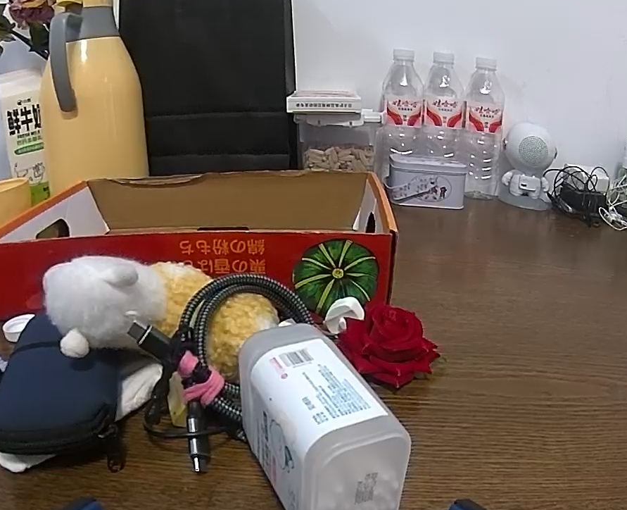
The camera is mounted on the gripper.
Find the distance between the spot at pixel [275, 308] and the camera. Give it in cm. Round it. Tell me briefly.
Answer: 30 centimetres from the camera.
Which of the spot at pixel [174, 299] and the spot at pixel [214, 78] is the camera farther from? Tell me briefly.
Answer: the spot at pixel [214, 78]
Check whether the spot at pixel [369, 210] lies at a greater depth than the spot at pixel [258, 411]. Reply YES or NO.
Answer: YES
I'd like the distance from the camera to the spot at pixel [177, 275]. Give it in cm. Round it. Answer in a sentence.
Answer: The camera is 29 centimetres from the spot at pixel [177, 275].
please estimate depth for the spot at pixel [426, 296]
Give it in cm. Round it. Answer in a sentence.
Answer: The depth is 43 centimetres.
